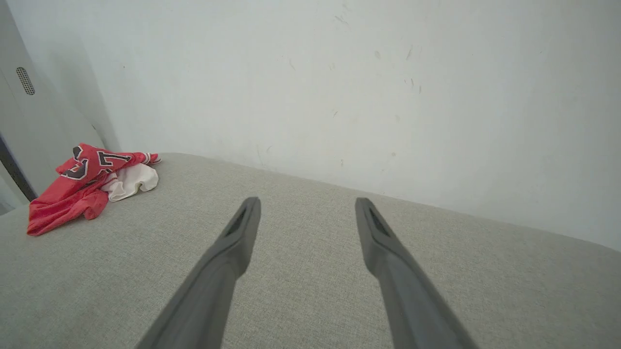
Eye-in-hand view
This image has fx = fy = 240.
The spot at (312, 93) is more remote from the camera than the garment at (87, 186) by 17.5 cm.
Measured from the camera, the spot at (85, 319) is 23.8 cm away.
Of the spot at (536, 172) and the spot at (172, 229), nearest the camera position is the spot at (172, 229).
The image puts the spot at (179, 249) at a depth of 31.4 cm.
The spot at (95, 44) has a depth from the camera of 80.9 cm.
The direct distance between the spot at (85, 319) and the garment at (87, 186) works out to 27.5 cm.
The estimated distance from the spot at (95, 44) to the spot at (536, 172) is 136.5 cm.
